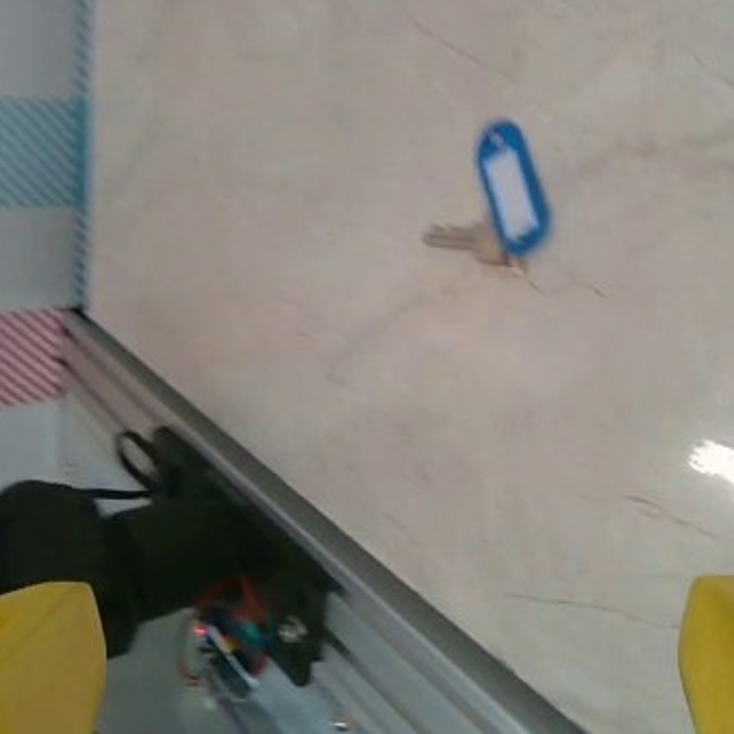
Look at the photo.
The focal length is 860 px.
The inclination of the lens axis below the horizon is 36°.
